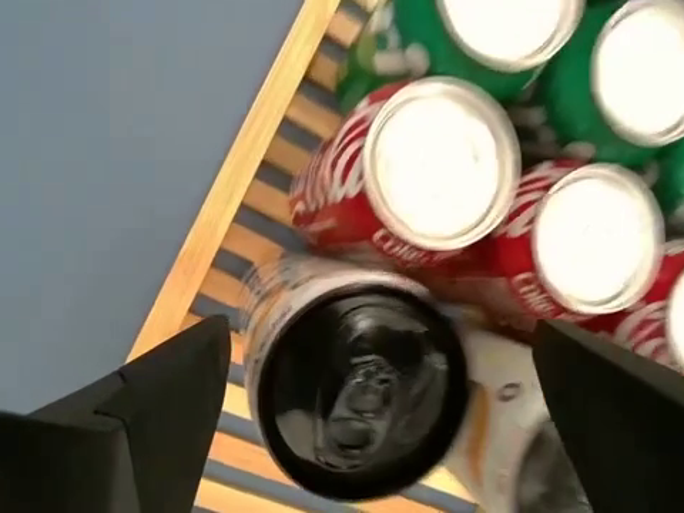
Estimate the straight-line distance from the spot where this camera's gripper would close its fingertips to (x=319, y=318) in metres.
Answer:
0.016

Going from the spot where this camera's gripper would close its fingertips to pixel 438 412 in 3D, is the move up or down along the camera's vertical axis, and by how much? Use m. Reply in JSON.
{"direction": "down", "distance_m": 0.021}

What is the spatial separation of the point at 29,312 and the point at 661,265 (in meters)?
0.291

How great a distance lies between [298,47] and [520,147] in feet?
0.418

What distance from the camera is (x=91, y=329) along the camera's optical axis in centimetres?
23.9

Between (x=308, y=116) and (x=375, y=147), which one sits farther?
(x=308, y=116)

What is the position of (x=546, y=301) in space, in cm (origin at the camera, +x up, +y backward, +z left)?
(-1.6, -16.7, -7.4)

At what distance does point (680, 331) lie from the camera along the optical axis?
180mm

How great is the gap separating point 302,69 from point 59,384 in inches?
8.16

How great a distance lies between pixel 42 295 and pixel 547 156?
0.249m

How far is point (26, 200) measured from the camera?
229mm

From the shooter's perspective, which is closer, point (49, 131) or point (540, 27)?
point (540, 27)

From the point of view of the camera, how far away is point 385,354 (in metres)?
0.114

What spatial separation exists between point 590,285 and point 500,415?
0.207 feet

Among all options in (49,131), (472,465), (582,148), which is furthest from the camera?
(49,131)

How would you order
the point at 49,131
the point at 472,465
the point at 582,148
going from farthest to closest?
the point at 49,131, the point at 582,148, the point at 472,465

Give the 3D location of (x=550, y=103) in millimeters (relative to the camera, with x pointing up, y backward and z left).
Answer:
(59, -178, -81)

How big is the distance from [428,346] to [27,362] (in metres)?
0.217

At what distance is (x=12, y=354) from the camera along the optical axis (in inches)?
9.04

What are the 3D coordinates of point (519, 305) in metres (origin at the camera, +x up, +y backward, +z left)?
(-0.019, -0.177, -0.068)

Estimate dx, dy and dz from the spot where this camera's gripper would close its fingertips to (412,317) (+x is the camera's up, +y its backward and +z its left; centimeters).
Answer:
(0.4, -0.6, -0.7)

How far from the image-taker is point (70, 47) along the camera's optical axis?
0.231m

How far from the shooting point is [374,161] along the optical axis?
14.4 centimetres

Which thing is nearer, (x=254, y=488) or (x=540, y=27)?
(x=540, y=27)

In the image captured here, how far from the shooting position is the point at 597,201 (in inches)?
6.57

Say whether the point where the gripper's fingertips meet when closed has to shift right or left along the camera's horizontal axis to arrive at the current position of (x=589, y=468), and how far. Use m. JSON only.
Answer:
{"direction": "right", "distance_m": 0.036}

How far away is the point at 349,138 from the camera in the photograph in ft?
0.495
